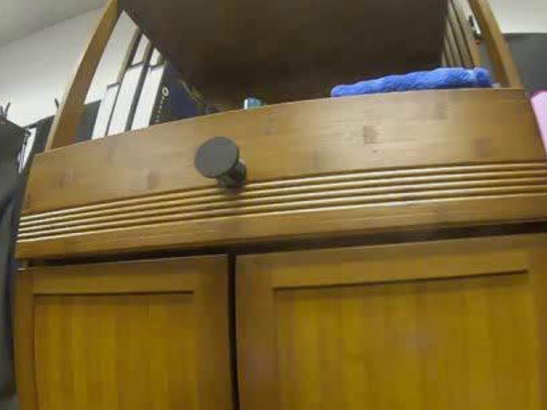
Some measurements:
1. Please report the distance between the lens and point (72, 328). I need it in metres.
Its depth is about 0.38 metres.
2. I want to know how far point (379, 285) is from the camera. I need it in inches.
Point (379, 285) sits about 13 inches away.
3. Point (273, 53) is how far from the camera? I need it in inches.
Close to 33 inches.
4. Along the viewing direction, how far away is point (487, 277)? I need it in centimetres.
The camera is 29 centimetres from point (487, 277).
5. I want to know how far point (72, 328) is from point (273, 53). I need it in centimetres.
Best guess: 69 centimetres.
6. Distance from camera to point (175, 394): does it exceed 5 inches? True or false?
true
